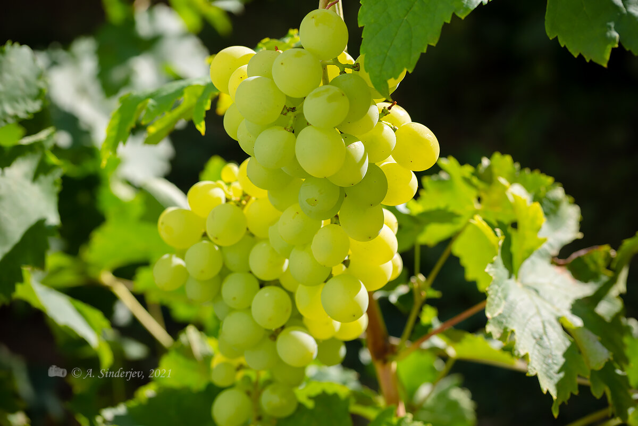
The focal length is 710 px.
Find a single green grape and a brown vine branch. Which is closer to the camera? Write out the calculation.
Single green grape: at (323, 34), depth ≈ 23.4 cm
Brown vine branch: at (444, 327), depth ≈ 30.7 cm
Comparison: 23.4 < 30.7
Closer: single green grape
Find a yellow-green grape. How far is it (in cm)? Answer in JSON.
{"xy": [351, 163], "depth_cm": 23.3}
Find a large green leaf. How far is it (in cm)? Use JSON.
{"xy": [69, 316], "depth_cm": 35.2}
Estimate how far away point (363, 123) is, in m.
0.238
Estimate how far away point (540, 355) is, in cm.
27.6
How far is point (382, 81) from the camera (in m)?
0.228
